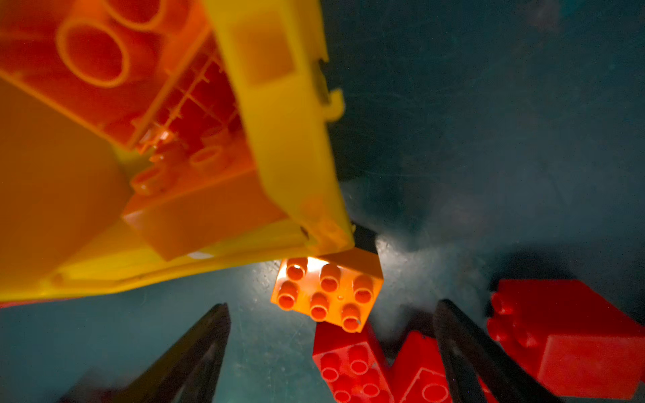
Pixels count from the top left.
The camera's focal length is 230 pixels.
Distance of the orange brick near (x=328, y=287) from the gripper fingertips? Answer: The fingertips are 14 millimeters from the orange brick near (x=328, y=287).
